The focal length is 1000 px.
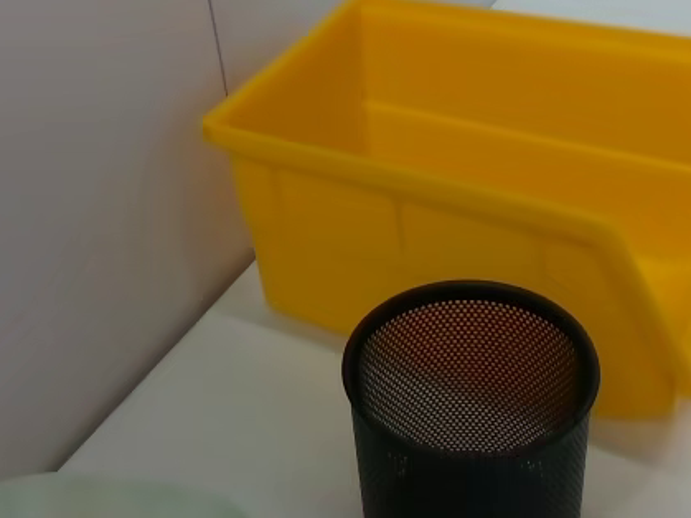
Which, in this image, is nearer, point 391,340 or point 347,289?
point 391,340

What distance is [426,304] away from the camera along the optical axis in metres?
0.37

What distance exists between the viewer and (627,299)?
0.38 metres

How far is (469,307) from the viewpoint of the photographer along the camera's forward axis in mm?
371

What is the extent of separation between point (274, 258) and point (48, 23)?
155mm

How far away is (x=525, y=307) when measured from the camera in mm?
362

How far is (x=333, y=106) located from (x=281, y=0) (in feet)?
0.20

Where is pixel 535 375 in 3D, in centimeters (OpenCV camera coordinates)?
(7.0, 4.3, 37.3)

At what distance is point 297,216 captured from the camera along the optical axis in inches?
17.83

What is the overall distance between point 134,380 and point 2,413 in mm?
87

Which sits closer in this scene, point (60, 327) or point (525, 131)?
point (60, 327)

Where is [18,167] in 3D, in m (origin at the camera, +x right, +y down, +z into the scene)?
(-0.129, -0.036, 0.394)

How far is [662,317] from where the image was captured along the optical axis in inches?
14.85

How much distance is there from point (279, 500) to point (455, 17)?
0.25m

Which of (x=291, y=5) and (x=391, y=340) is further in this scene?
(x=291, y=5)

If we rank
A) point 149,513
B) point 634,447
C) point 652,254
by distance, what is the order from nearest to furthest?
1. point 149,513
2. point 634,447
3. point 652,254

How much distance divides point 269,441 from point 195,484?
0.04 meters

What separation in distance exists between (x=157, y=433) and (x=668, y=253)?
0.26 metres

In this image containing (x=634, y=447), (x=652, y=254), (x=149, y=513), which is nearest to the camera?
(x=149, y=513)

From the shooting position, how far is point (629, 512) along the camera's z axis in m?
0.41

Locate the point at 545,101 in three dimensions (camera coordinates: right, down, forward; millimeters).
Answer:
(97, -77, 498)

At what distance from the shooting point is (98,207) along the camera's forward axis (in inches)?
17.37

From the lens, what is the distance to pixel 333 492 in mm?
426
